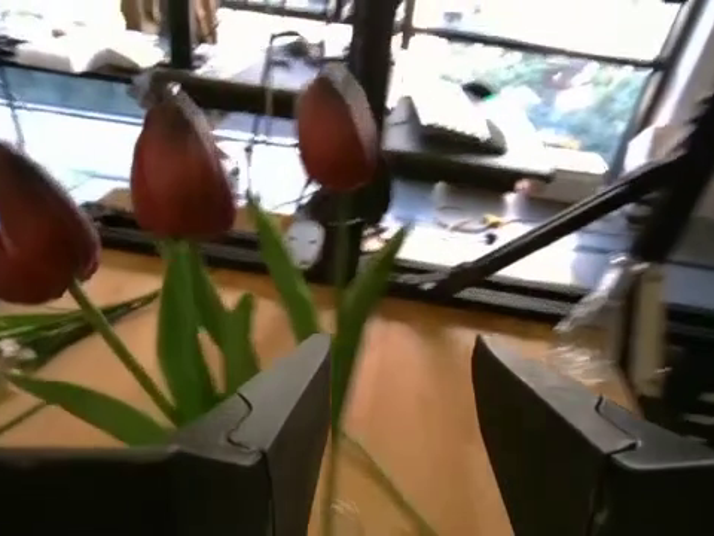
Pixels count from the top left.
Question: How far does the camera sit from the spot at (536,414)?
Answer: 7.4 centimeters.

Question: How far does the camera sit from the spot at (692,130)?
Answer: 48.0 centimeters.

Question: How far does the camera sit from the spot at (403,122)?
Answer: 104.9 centimeters.

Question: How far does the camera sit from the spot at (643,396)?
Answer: 53.8 centimeters.

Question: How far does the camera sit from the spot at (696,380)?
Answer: 64.7 centimeters.

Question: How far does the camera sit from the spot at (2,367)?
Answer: 43.9 centimeters.

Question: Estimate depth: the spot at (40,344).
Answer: 47.3 centimeters.

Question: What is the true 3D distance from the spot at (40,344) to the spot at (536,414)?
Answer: 52.8 centimeters.

